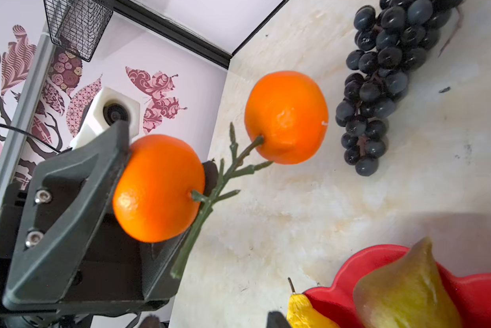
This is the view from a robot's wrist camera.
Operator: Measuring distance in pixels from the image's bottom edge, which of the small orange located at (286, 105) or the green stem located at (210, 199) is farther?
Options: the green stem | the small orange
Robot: the small orange
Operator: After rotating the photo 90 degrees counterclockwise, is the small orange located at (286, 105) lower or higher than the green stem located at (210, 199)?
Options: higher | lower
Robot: higher
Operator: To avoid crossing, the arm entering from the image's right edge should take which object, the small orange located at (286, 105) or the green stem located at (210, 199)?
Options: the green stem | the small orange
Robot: the small orange
